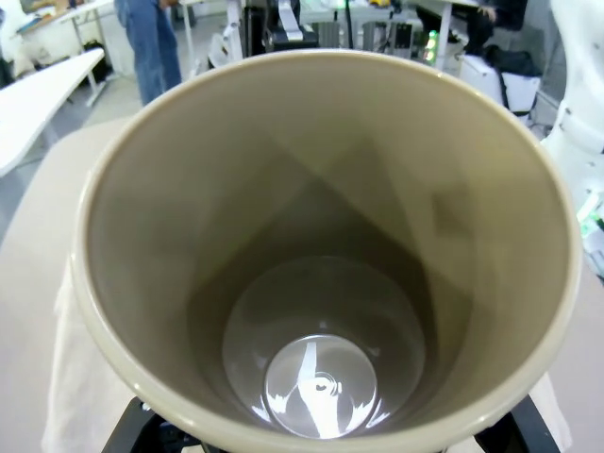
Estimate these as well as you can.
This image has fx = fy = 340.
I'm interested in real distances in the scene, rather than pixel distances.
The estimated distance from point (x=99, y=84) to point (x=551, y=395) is 3.65 meters.
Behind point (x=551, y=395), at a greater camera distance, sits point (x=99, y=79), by 2.59 meters.
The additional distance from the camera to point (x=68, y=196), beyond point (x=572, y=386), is 0.16 meters.
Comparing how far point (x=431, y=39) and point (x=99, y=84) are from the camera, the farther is point (x=99, y=84).
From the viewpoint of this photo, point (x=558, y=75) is 2.08 meters away.
